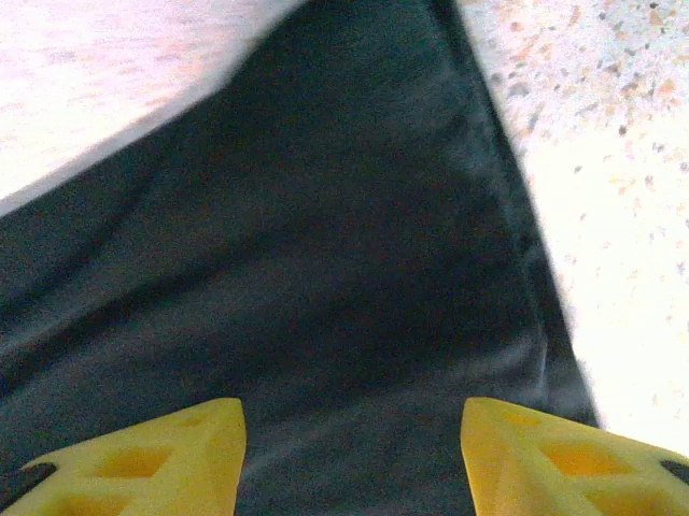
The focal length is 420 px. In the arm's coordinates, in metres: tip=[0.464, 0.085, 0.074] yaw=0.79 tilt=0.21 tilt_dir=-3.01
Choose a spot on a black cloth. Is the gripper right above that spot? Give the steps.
Black cloth: at (314, 249)
Spot straight below the gripper: (379, 301)
Gap right in the picture ≈ -0.023 m
Gap up in the picture ≈ 0.018 m
Picture right, in the arm's axes = (cos(yaw), sin(yaw)) = (cos(0.79), sin(0.79)) = (0.704, 0.710)
Picture up, in the arm's axes = (-sin(yaw), cos(yaw)) = (-0.710, 0.704)
Move = gap right × picture right + gap up × picture up = -0.023 × (0.704, 0.710) + 0.018 × (-0.710, 0.704) = (-0.029, -0.004) m
New position = tip + move = (0.464, 0.085) + (-0.029, -0.004) = (0.435, 0.081) m
Length of the move = √((-0.029)² + (-0.004)²) = 0.029 m
Lined up (within 0.02 m)? 0.029 ≥ 0.02, so no
